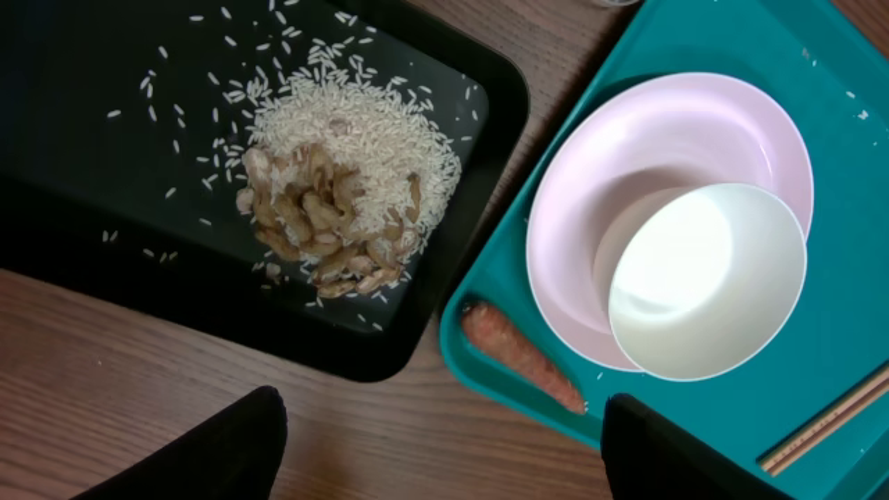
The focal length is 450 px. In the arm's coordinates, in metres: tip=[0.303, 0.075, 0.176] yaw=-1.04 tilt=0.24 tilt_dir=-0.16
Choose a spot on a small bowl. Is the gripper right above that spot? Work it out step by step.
Small bowl: pixel (704, 286)
Spot straight below the gripper: (398, 231)
Error right in the picture ~ 0.201 m
Error up in the picture ~ -0.044 m
Picture right, in the arm's axes = (cos(yaw), sin(yaw)) = (cos(-1.04), sin(-1.04)) = (0.506, -0.862)
Picture up, in the arm's axes = (-sin(yaw), cos(yaw)) = (0.862, 0.506)
Move = error right * picture right + error up * picture up = 0.201 * (0.506, -0.862) + (-0.044) * (0.862, 0.506) = (0.064, -0.196) m
New position = tip + move = (0.303, 0.075) + (0.064, -0.196) = (0.367, -0.121) m
Length of the move = sqrt(0.064**2 + (-0.196)**2) = 0.206 m
Lined up (within 0.02 m)? 0.206 >= 0.02, so no
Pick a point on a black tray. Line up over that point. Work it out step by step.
Black tray: pixel (90, 167)
Spot straight below the gripper: (398, 231)
Error right in the picture ~ -0.159 m
Error up in the picture ~ 0.035 m
Picture right, in the arm's axes = (cos(yaw), sin(yaw)) = (cos(-1.04), sin(-1.04)) = (0.506, -0.862)
Picture up, in the arm's axes = (-sin(yaw), cos(yaw)) = (0.862, 0.506)
Move = error right * picture right + error up * picture up = -0.159 * (0.506, -0.862) + 0.035 * (0.862, 0.506) = (-0.050, 0.155) m
New position = tip + move = (0.303, 0.075) + (-0.050, 0.155) = (0.253, 0.230) m
Length of the move = sqrt((-0.050)**2 + 0.155**2) = 0.163 m
Already lined up (within 0.02 m)? 0.163 >= 0.02, so no
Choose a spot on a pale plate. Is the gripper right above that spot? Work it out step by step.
Pale plate: pixel (692, 131)
Spot straight below the gripper: (398, 231)
Error right in the picture ~ 0.175 m
Error up in the picture ~ 0.056 m
Picture right, in the arm's axes = (cos(yaw), sin(yaw)) = (cos(-1.04), sin(-1.04)) = (0.506, -0.862)
Picture up, in the arm's axes = (-sin(yaw), cos(yaw)) = (0.862, 0.506)
Move = error right * picture right + error up * picture up = 0.175 * (0.506, -0.862) + 0.056 * (0.862, 0.506) = (0.137, -0.123) m
New position = tip + move = (0.303, 0.075) + (0.137, -0.123) = (0.440, -0.048) m
Length of the move = sqrt(0.137**2 + (-0.123)**2) = 0.184 m
Lined up (within 0.02 m)? 0.184 >= 0.02, so no
